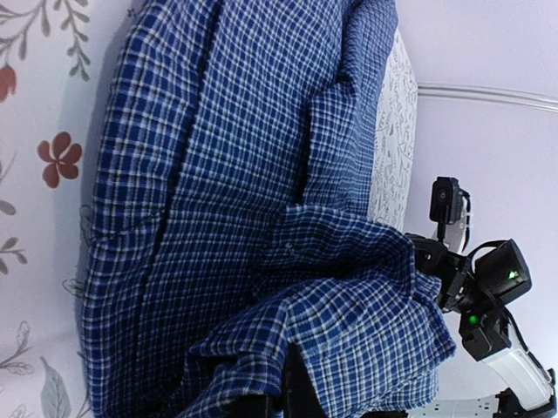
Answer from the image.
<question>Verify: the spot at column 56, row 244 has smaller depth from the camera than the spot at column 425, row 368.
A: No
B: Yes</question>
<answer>B</answer>
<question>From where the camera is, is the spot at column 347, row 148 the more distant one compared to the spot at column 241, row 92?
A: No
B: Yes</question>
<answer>B</answer>
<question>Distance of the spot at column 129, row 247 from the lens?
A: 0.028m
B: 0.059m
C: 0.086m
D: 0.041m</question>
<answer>C</answer>
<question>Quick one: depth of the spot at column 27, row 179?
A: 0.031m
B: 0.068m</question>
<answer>B</answer>
